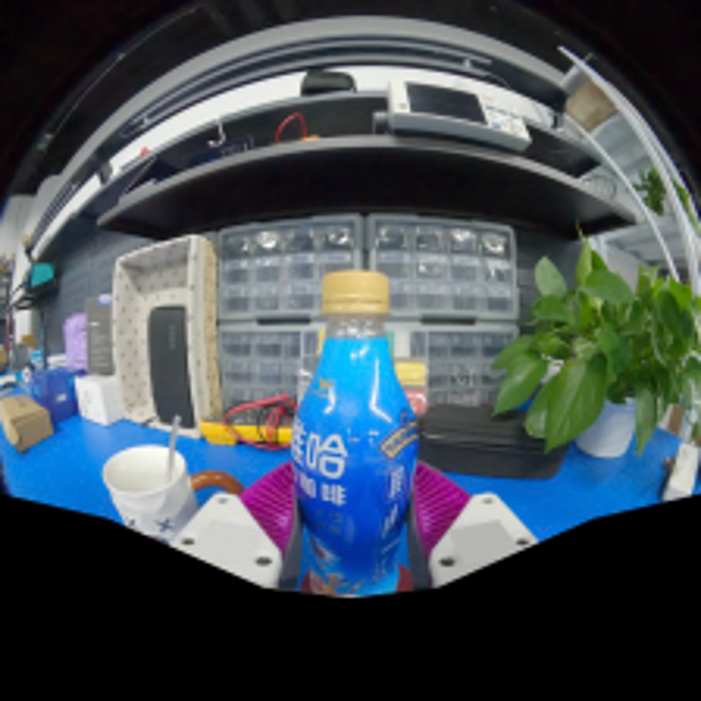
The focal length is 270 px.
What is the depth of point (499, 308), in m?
0.441
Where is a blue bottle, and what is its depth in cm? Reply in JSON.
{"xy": [355, 433], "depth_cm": 9.0}
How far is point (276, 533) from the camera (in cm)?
7.9
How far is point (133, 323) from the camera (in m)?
0.461
